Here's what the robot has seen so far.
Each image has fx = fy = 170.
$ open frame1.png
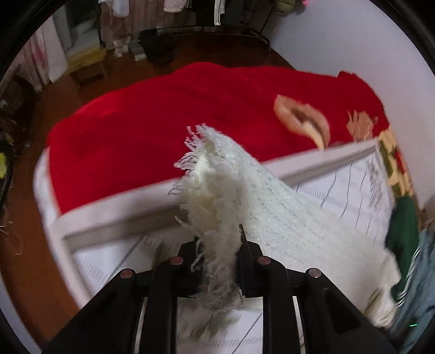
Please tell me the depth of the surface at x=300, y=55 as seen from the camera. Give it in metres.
Looks like 0.969 m.
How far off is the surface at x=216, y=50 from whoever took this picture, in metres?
Maybe 0.944 m.
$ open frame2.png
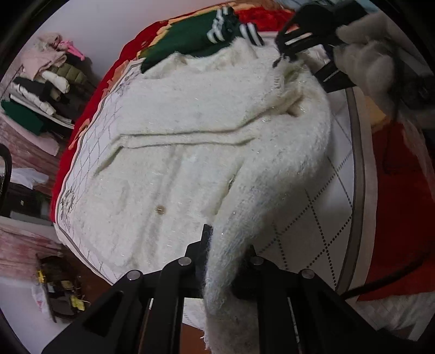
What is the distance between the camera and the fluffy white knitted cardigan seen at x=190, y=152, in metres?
Roughly 0.269 m from the viewpoint.
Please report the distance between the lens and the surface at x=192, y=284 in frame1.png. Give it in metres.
About 0.064 m from the camera.
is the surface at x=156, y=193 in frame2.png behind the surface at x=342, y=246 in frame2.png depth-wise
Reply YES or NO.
YES
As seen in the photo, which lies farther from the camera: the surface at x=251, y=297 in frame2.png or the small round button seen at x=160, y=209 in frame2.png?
The small round button seen at x=160, y=209 in frame2.png sits farther back.
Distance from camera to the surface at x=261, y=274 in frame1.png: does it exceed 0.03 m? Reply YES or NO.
YES
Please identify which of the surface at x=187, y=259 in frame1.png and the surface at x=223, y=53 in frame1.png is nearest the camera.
The surface at x=187, y=259 in frame1.png is closer to the camera.
